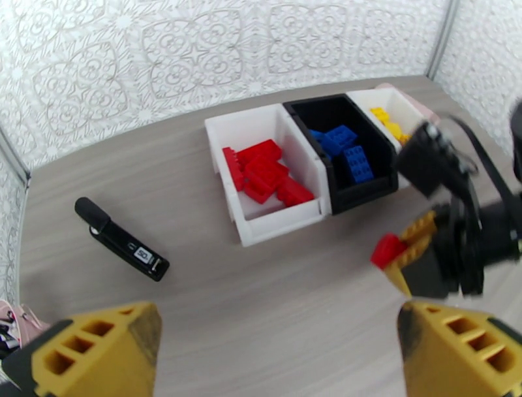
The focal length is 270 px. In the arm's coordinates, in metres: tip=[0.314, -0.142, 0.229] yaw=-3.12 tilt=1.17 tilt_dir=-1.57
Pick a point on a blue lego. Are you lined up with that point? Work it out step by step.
Blue lego: at (354, 155)
Going straight down, the gripper lands at: (265, 359)
Offset right in the image ≈ 0.128 m
Offset up in the image ≈ 0.273 m
Image right, in the arm's axes = (cos(yaw), sin(yaw)) = (cos(-3.12), sin(-3.12)) = (-1.000, -0.022)
Image up, in the arm's axes = (-sin(yaw), cos(yaw)) = (0.022, -1.000)
Move = offset right · image right + offset up · image up = 0.128 · (-1.000, -0.022) + 0.273 · (0.022, -1.000) = (-0.122, -0.276) m
New position = tip + move = (0.314, -0.142) + (-0.122, -0.276) = (0.192, -0.418) m
Distance to move = √((-0.122)² + (-0.276)²) = 0.302 m
Lined up (within 0.02 m)? 0.302 ≥ 0.02, so no
